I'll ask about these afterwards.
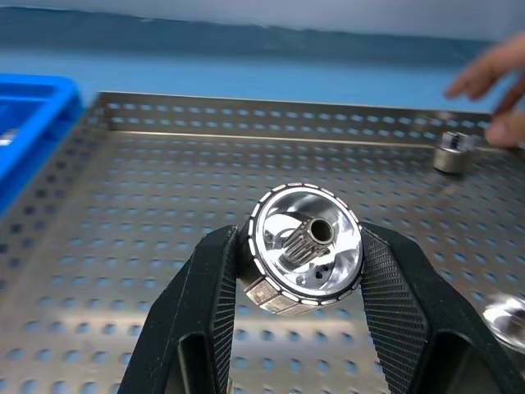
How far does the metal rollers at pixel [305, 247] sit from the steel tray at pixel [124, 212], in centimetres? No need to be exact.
20
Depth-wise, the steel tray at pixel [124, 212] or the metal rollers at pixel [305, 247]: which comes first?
metal rollers
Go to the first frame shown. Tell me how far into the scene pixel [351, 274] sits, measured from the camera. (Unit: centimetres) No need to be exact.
9
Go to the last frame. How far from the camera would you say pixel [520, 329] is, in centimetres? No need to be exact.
20
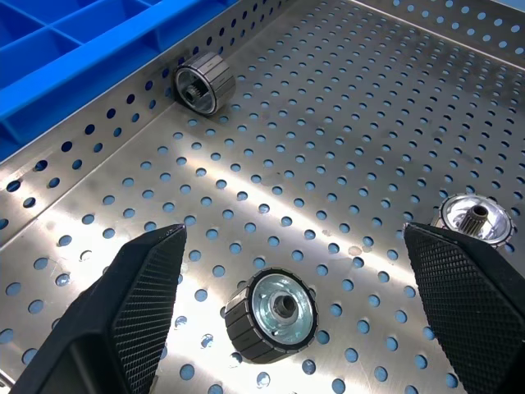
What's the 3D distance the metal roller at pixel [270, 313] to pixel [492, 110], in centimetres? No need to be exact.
29
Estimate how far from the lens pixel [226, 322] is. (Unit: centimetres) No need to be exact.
15
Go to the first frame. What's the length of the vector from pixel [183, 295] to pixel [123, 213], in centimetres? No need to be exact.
21
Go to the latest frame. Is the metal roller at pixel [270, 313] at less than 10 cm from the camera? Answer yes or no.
no
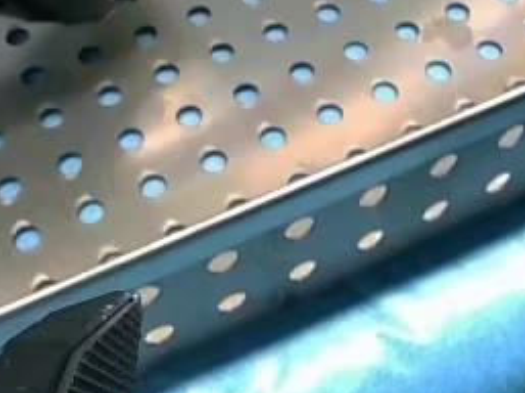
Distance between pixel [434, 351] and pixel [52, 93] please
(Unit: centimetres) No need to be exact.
11
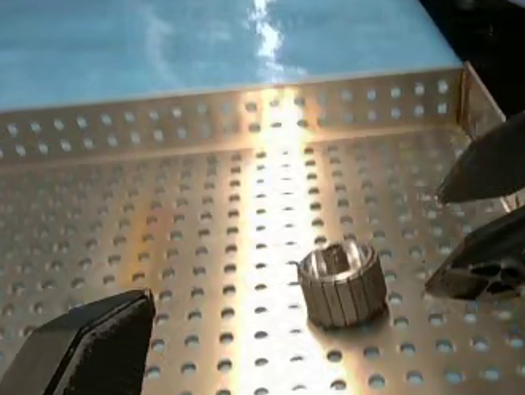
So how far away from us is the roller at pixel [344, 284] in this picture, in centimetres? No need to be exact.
24
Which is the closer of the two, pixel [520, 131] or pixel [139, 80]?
pixel [520, 131]
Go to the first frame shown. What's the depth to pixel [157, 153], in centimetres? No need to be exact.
31
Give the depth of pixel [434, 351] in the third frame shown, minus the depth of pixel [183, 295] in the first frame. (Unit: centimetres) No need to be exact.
9
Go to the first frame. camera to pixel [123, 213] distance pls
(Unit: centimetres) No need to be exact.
26
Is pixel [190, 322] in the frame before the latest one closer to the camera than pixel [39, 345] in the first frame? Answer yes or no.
yes
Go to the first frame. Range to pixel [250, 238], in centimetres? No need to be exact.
9
